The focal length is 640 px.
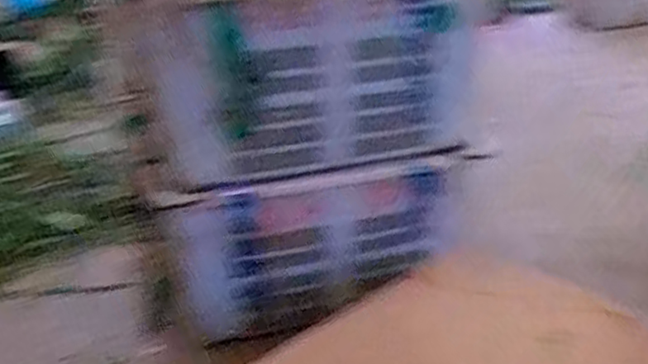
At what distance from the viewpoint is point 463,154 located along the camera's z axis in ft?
4.178

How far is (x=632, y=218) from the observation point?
5.928 feet

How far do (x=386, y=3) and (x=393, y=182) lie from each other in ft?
1.150

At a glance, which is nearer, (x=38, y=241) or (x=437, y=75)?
(x=437, y=75)

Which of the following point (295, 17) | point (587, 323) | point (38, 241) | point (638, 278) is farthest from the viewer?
point (638, 278)

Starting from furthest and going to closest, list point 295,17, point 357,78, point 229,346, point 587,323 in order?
1. point 229,346
2. point 357,78
3. point 295,17
4. point 587,323

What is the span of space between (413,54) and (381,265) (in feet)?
1.405

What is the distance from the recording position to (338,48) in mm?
1109

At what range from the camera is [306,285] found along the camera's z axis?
128.9cm

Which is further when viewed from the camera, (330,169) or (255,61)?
(330,169)

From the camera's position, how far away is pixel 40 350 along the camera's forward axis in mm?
1266

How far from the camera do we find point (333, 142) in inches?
47.42

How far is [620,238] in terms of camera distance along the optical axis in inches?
72.01

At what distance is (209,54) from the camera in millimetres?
1124

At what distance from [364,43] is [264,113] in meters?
0.221

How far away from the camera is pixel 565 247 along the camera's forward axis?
1891mm

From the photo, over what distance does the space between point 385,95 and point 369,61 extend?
3.12 inches

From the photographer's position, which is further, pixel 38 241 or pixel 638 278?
pixel 638 278

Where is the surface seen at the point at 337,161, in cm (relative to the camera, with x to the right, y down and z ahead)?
(2.6, -4.0, 122.3)

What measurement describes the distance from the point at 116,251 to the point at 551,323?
3.579 ft

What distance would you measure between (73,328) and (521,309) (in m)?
0.925

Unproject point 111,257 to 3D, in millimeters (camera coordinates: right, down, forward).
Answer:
(-508, 181, 1542)

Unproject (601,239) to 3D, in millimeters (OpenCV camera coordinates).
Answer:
(802, 167, 1851)
